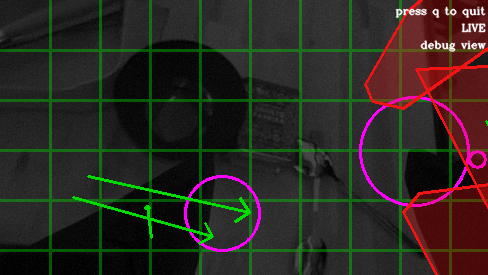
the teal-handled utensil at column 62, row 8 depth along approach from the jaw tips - 26.0cm.
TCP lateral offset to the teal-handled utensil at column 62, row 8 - 21.4cm left.
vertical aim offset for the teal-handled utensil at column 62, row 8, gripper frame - 1.8cm up.
